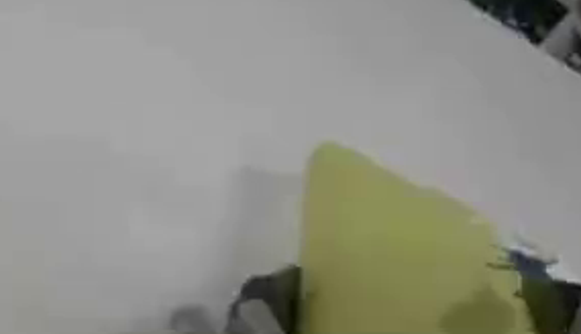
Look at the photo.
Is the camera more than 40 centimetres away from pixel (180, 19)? No
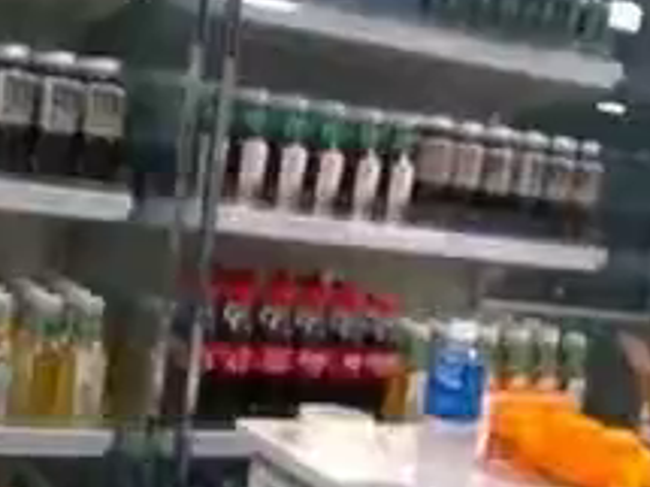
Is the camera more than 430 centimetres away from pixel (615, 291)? No
